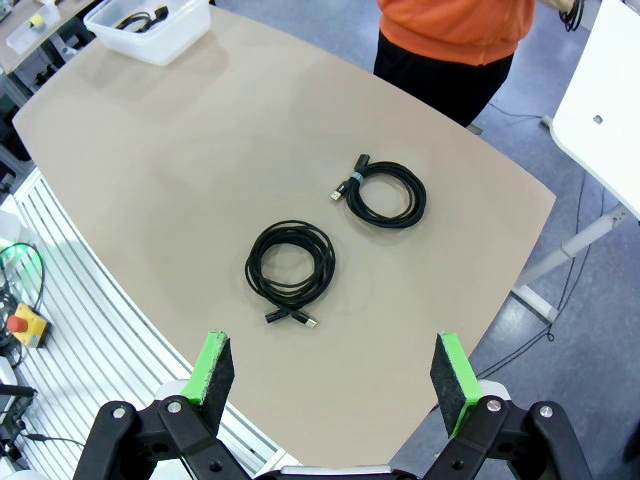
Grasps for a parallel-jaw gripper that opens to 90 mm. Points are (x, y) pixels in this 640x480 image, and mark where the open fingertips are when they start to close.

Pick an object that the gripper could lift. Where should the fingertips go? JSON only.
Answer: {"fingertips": [[298, 275], [336, 288]]}

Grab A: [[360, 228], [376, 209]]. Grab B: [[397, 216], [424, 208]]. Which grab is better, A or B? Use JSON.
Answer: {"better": "A", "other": "finger_hits_object"}

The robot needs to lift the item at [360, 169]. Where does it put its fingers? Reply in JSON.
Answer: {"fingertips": [[334, 183], [366, 191]]}

